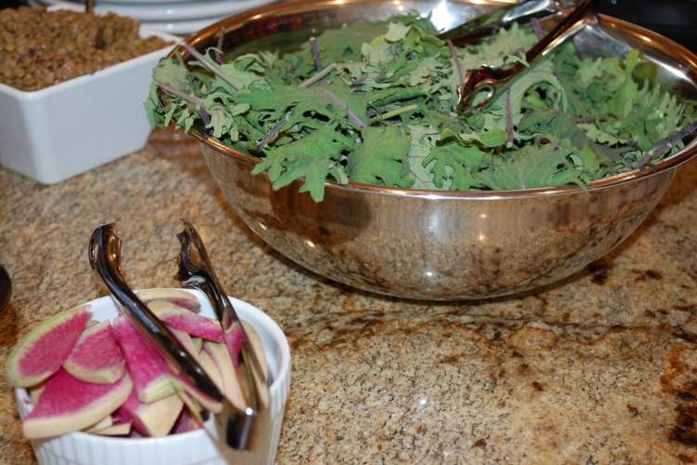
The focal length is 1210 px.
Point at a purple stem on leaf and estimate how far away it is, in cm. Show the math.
Pixel: (210, 65)
Endpoints: (181, 43), (239, 89)
Size in the image = √((239 − 181)² + (89 − 43)²) = 74 px
Actual size ≈ 5.1 cm
Depth = focal length × actual size / size in the image = 1210 × 5.1 / 74 = 83.4 cm
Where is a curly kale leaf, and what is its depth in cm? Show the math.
Pixel: (532, 169)
Endpoints: (475, 176), (582, 169)
Size in the image = √((582 − 475)² + (176 − 169)²) = 107 px
Actual size ≈ 6.6 cm
Depth = focal length × actual size / size in the image = 1210 × 6.6 / 107 = 74.6 cm
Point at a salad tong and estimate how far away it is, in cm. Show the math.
Pixel: (228, 416)
Endpoints: (111, 224), (269, 455)
Size in the image = √((269 − 111)² + (455 − 224)²) = 280 px
Actual size ≈ 13.9 cm
Depth = focal length × actual size / size in the image = 1210 × 13.9 / 280 = 60.1 cm
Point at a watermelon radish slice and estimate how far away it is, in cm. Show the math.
Pixel: (72, 405)
Endpoints: (22, 423), (132, 383)
Size in the image = √((132 − 22)² + (423 − 383)²) = 117 px
Actual size ≈ 5.8 cm
Depth = focal length × actual size / size in the image = 1210 × 5.8 / 117 = 60.0 cm
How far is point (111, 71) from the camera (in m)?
1.004
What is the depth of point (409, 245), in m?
0.729
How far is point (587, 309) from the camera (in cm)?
84.7
